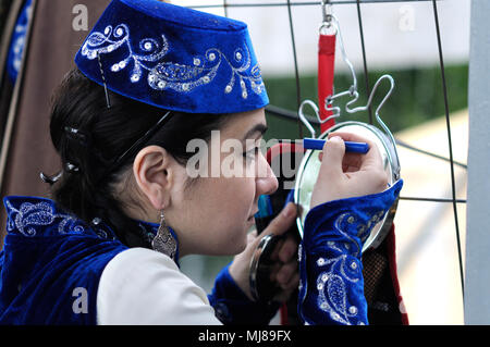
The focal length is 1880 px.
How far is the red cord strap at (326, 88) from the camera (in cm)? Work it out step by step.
Endpoints: (326, 34), (326, 129)
Real span: about 9.2 cm
Apparent span = 129 - 34 = 95 px
Depth = focal length * real span / apparent span = 1880 * 9.2 / 95 = 182.1 cm
